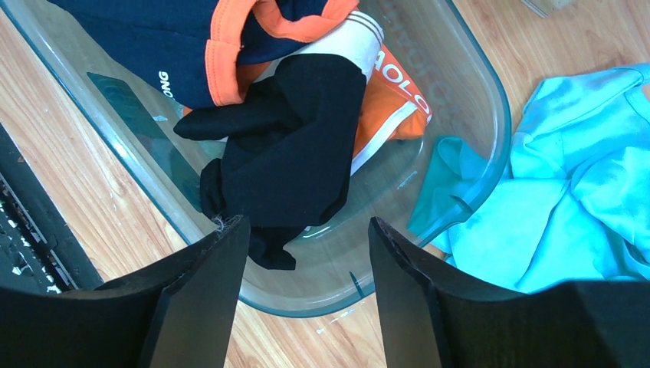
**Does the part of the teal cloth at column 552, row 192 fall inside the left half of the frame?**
No.

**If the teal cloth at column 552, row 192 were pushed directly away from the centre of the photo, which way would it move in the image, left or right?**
Right.

